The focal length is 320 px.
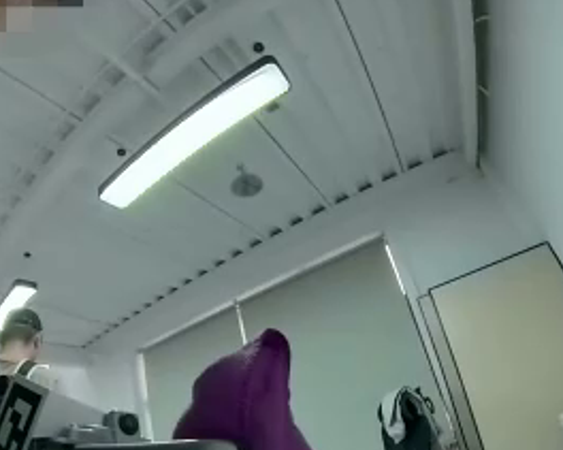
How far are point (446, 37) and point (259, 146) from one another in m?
1.395

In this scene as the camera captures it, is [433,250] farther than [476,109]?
Yes

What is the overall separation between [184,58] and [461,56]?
1481mm

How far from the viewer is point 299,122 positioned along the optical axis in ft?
7.324

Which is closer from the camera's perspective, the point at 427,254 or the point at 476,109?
the point at 476,109

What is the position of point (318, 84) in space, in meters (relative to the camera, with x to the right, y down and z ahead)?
(0.204, -0.870, 2.003)

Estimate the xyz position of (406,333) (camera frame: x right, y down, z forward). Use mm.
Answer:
(1072, 920, 2535)

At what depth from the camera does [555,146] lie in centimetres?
134.2

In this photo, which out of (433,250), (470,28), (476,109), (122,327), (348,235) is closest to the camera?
(470,28)

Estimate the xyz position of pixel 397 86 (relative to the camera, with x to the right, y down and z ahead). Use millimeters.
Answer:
(729, -954, 2079)

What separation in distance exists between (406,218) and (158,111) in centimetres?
209.2

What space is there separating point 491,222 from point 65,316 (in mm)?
4696

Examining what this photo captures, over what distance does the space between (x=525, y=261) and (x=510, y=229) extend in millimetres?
571

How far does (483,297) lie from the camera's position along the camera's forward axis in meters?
1.827

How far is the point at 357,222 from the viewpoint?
9.936ft

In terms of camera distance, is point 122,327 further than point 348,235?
Yes

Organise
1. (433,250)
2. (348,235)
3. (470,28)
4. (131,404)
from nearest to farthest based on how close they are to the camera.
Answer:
(470,28), (433,250), (348,235), (131,404)

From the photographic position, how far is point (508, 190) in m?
2.249

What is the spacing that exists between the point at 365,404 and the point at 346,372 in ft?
1.132

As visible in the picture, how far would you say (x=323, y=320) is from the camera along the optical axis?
9.809 feet

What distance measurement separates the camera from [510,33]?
136.2cm

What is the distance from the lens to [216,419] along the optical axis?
0.154 m

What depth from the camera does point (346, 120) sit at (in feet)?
7.477
